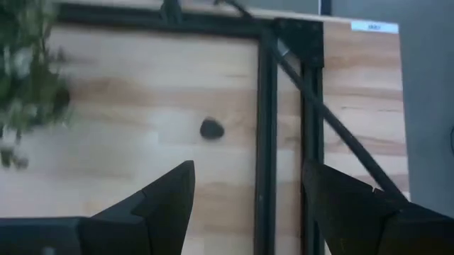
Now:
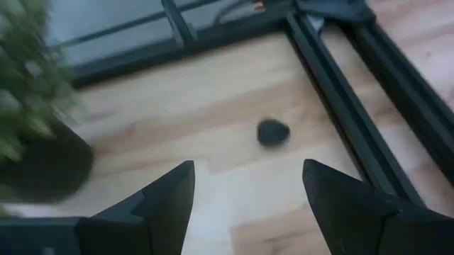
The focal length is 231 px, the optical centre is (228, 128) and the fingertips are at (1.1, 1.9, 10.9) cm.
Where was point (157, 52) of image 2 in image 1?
[142, 20]
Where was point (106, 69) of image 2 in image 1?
[91, 17]
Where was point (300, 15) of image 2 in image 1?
[273, 37]
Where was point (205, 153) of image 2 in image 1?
[159, 125]
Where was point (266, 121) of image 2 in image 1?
[210, 120]
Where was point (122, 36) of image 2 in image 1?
out of view
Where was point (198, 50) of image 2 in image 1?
[178, 31]
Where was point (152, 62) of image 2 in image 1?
[135, 26]
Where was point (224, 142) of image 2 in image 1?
[175, 123]
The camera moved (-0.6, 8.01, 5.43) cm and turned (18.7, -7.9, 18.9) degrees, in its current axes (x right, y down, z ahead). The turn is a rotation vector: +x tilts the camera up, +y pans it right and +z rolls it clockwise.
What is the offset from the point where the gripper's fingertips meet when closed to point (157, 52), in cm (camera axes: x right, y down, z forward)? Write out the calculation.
Match in image 1: (142, 20)
Lens distortion: small
Corrected for the turn = (142, 20) rotated by (-18.7, 7.9, -18.9) degrees = (166, 128)
Parallax in y = 128 − 52 = 76 px
Pixels from centre = 128 − 128 = 0 px
Depth = (focal length × move down − pixels from centre × move ahead) ÷ parallax = (231 × 8.01 − 0 × 5.43) ÷ 76 = (1850.31 − 0) ÷ 76 = 1850.31 ÷ 76 = 24.3 cm
Right of the camera = (x − centre x) × depth ÷ focal length = (157 − 228) × 24.3 ÷ 231 = -7.5 cm
Down from the camera = (y − centre y) × depth ÷ focal length = (52 − 128) × 24.3 ÷ 231 = -8.0 cm
Offset = (right, down, depth) − fingertips = (-7.5, -8.0, 24.3) − (1.1, 1.9, 10.9) = (-8.6, -9.9, 13.4) cm
If I closed now, would that point be between the fingertips? no
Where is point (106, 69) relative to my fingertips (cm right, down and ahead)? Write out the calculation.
Match in image 1: (91, 17)
Lens distortion: small
Corrected for the turn = (91, 17) rotated by (-18.7, 7.9, -18.9) degrees = (125, 141)
Parallax in y = 141 − 69 = 72 px
Pixels from centre = 141 − 128 = 13 px
Depth = (focal length × move down − pixels from centre × move ahead) ÷ parallax = (231 × 8.01 − 13 × 5.43) ÷ 72 = (1850.31 − 70.59) ÷ 72 = 1779.72 ÷ 72 = 24.7 cm
Right of the camera = (x − centre x) × depth ÷ focal length = (106 − 228) × 24.7 ÷ 231 = -13.0 cm
Down from the camera = (y − centre y) × depth ÷ focal length = (69 − 128) × 24.7 ÷ 231 = -6.3 cm
Offset = (right, down, depth) − fingertips = (-13.0, -6.3, 24.7) − (1.1, 1.9, 10.9) = (-14.1, -8.2, 13.8) cm
If I closed now, would that point be between the fingertips? no
